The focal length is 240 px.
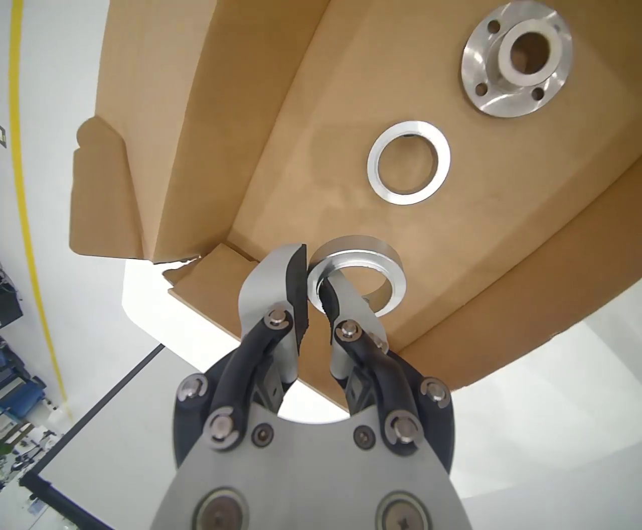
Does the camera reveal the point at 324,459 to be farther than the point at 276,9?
No

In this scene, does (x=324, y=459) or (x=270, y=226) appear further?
(x=270, y=226)

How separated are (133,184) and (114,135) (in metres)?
0.12

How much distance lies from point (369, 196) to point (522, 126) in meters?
0.10

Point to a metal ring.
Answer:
(371, 265)

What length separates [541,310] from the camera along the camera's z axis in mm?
134

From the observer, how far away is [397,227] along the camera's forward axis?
0.18 metres

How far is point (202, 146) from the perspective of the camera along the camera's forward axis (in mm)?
145

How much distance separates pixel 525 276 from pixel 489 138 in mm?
94

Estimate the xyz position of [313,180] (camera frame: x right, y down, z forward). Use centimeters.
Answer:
(0.0, -6.7, 18.2)

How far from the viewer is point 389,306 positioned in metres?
0.13

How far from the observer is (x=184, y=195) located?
161mm

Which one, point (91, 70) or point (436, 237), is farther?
point (91, 70)

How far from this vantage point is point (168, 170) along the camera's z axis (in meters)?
0.15

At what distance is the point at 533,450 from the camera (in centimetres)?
25.2

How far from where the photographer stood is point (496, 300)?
167 millimetres

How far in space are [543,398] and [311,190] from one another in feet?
0.95

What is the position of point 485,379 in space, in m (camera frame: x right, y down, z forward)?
(0.163, 0.105, 0.219)
